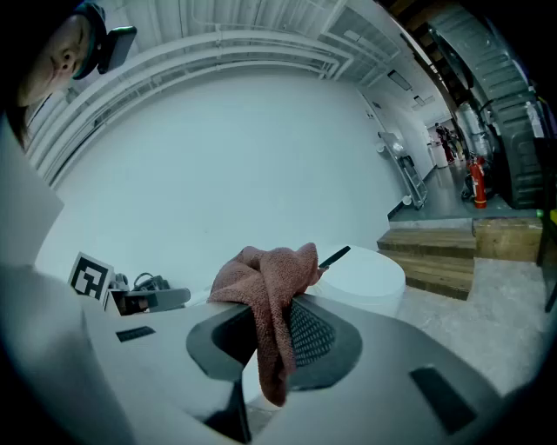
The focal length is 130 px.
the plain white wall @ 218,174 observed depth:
34.0 in
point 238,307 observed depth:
2.9 in
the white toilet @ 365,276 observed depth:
24.0 in
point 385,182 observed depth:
55.7 in
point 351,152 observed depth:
49.5 in
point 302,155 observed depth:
42.2 in
